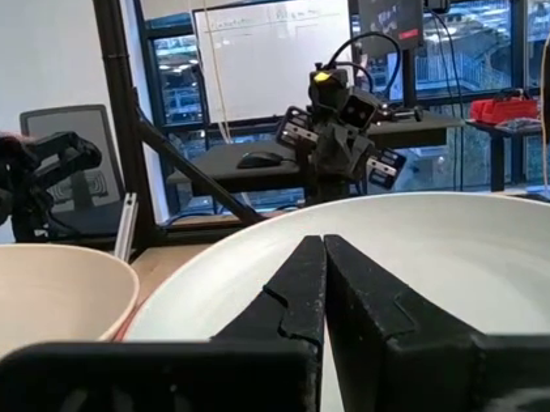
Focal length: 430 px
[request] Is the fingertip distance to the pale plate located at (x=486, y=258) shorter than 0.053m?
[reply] No.
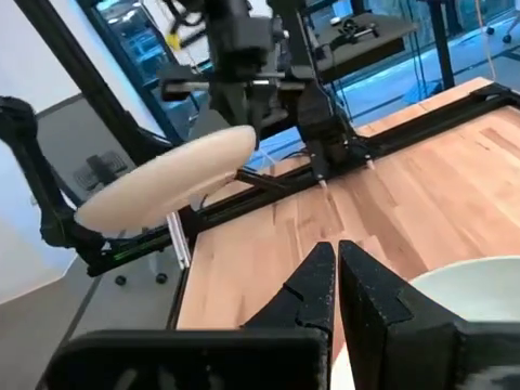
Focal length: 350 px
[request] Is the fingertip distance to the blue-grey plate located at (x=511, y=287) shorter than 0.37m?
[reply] Yes.
